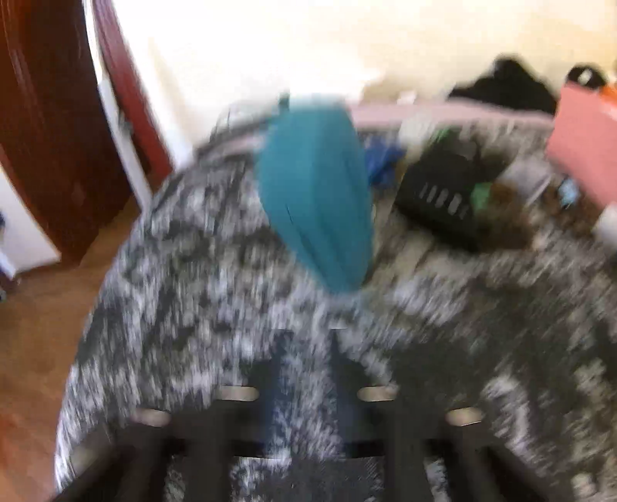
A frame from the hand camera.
Pick the nearer of the spot at pixel <161, 385> and the spot at pixel <433, 432>.
spot at pixel <433, 432>

What's the depth to the spot at pixel <229, 161>, in mm? Roughly is fine. Just the number.
368

the spot at pixel <334, 312> vs the spot at pixel <240, 197>, which is further away
spot at pixel <240, 197>

